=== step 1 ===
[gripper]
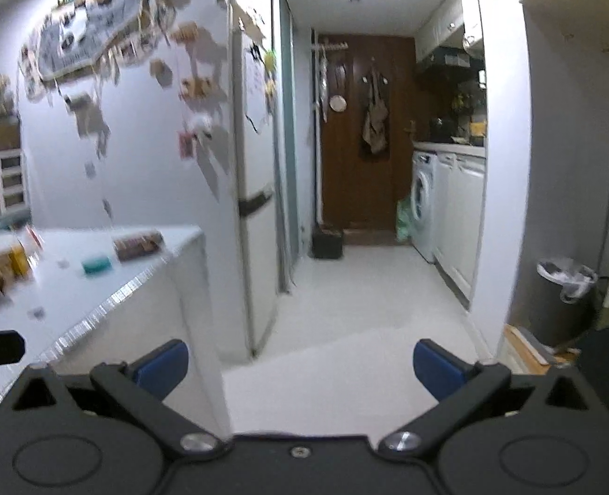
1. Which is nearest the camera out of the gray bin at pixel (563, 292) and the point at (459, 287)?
The gray bin at pixel (563, 292)
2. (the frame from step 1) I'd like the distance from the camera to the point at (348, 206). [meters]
Approx. 3.3 m
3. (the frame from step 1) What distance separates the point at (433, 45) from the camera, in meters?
Approx. 2.3 m
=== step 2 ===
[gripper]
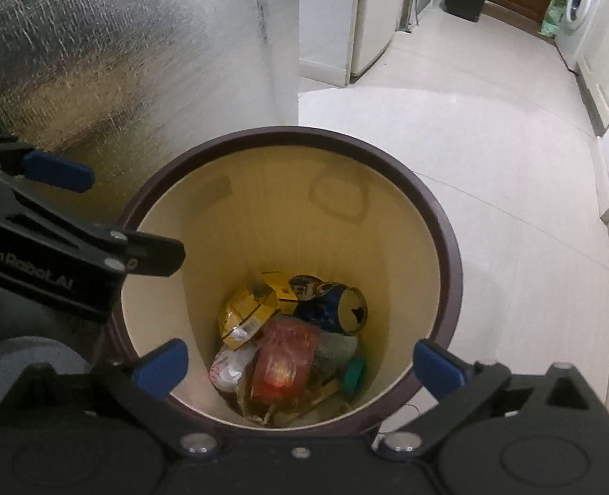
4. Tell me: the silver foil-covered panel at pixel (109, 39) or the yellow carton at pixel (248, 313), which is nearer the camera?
The silver foil-covered panel
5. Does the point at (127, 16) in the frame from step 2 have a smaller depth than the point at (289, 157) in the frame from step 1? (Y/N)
Y
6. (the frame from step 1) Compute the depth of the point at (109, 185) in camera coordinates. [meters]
Approx. 1.3 m
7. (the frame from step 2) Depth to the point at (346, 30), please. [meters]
Approx. 1.0 m
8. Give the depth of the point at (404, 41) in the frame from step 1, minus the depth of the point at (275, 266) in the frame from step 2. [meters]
2.4 m
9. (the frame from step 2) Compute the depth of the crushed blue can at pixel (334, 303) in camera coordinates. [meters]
Approx. 0.4 m
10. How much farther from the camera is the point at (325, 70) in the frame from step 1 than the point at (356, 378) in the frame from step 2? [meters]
2.5 m
